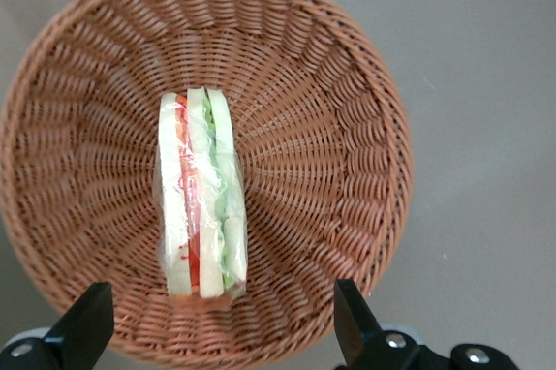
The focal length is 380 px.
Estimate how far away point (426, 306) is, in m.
0.32
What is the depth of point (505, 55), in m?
0.30
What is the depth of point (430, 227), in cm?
31.4
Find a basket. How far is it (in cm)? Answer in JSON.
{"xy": [324, 93], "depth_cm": 28.6}
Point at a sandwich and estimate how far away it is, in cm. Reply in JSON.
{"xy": [200, 199], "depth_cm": 20.8}
